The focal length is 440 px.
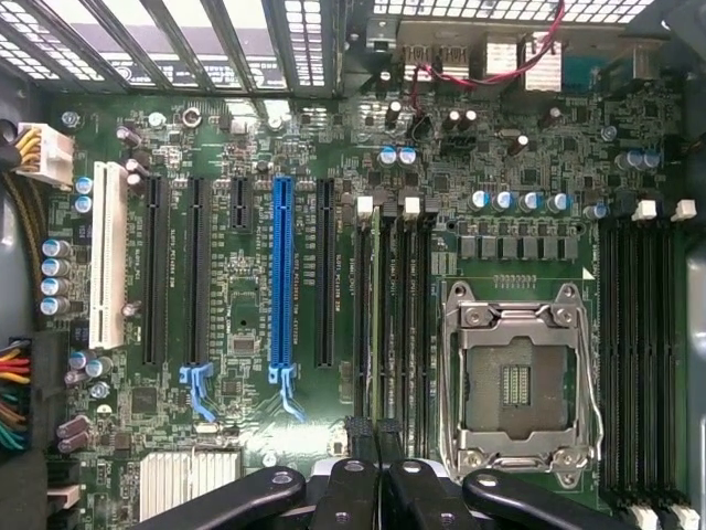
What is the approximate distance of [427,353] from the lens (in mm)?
214

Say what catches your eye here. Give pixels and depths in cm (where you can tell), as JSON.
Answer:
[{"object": "ram", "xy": [376, 309]}, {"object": "processor socket", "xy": [512, 381], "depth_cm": 21.5}]

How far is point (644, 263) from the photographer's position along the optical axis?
0.218 m

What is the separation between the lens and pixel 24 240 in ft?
0.667

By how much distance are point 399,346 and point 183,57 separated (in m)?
0.162

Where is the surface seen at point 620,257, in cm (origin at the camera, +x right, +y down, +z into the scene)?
(13.7, -0.6, 22.0)

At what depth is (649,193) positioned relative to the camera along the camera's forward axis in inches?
8.76

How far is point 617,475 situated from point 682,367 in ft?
0.212

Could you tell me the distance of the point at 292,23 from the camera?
0.154m

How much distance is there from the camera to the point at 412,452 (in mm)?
213

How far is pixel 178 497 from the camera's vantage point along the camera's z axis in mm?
201

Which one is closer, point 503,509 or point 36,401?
point 503,509

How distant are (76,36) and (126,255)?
0.310 ft

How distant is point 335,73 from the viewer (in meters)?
0.194

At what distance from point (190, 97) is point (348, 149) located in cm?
8.3

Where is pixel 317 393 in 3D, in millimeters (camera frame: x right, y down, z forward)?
(-17, 61, 214)

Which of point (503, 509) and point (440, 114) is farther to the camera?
point (440, 114)

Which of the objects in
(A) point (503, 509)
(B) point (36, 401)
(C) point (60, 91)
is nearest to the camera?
(A) point (503, 509)
